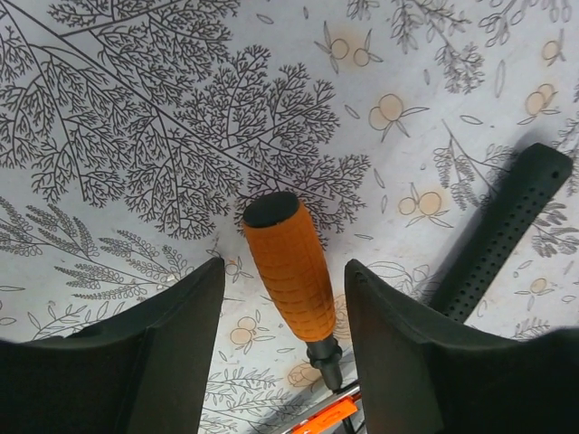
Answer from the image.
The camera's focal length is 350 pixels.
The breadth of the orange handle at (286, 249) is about 1 in.
